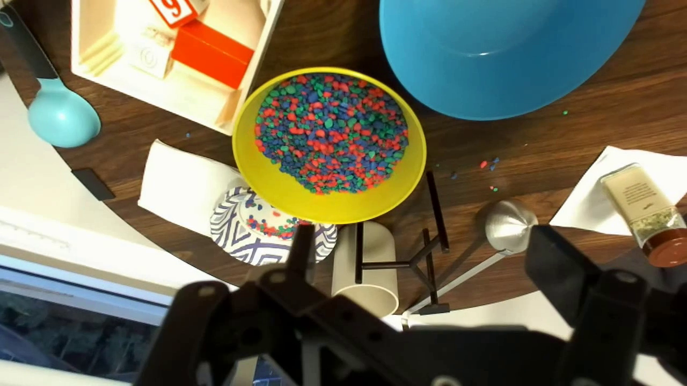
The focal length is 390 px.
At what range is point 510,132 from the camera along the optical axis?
0.409 metres

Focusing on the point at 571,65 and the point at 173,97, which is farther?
the point at 173,97

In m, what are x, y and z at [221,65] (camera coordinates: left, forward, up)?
(0.107, 0.340, 0.112)

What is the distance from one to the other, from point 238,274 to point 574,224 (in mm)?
479

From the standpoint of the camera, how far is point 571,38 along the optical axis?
0.307 m

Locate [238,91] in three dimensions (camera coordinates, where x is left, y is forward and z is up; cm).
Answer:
(9.9, 36.2, 9.4)

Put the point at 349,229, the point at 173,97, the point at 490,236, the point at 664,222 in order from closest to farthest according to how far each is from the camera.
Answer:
the point at 173,97, the point at 664,222, the point at 490,236, the point at 349,229

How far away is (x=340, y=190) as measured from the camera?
0.449m

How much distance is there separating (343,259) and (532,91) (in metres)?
0.291

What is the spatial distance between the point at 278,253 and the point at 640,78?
409mm

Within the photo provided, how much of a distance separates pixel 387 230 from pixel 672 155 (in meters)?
0.323

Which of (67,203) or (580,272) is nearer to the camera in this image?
(580,272)

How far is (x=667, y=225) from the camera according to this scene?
1.276 ft

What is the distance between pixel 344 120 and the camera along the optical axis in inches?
14.50

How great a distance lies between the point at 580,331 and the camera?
0.280 ft

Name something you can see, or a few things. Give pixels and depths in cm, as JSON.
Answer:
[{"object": "cereal", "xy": [333, 133], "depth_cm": 38.2}]

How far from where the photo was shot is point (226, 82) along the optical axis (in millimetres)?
350

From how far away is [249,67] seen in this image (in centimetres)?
31.5
